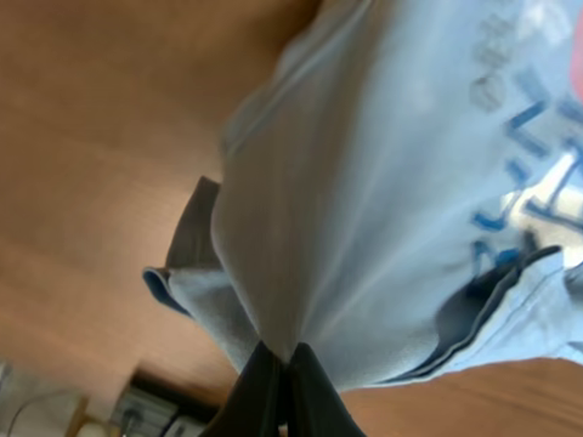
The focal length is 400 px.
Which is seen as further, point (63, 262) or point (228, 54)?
point (63, 262)

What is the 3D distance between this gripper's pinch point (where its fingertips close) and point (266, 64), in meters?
0.203

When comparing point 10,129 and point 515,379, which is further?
point 515,379

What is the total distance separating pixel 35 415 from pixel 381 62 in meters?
1.993

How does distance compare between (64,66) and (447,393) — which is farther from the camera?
(447,393)

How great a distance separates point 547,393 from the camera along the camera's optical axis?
1.216 feet

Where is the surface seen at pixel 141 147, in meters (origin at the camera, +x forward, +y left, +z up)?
(0.275, 0.106, 0.050)

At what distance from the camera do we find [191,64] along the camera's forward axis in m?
0.251

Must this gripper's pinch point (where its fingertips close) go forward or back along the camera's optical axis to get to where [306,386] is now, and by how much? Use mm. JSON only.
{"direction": "back", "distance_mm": 27}

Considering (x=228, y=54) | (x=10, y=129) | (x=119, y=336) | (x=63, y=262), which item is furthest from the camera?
(x=119, y=336)

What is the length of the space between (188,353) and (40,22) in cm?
28.1

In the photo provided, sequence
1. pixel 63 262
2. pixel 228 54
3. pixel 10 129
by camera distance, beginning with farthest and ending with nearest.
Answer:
pixel 63 262 > pixel 10 129 > pixel 228 54

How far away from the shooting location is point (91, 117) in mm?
267

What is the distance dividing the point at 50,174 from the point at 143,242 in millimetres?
83

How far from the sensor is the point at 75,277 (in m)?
0.326

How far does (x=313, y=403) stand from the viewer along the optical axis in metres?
0.063

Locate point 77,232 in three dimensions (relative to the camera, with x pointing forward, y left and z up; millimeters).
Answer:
(307, 169, -11)

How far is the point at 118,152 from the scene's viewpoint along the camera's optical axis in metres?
0.278

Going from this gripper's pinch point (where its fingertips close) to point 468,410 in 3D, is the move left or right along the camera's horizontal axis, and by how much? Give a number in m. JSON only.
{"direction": "right", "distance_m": 0.175}

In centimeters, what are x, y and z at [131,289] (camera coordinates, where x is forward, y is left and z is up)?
(33.0, 13.5, -6.0)

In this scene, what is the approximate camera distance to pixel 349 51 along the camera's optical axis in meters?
0.231

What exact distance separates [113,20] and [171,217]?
13.7 cm

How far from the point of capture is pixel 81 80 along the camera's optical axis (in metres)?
0.256

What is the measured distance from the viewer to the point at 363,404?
38.5 cm

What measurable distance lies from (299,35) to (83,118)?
15.6 centimetres

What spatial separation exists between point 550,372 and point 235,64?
0.377 m

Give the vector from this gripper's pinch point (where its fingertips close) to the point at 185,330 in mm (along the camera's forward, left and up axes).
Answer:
(254, 92, -66)
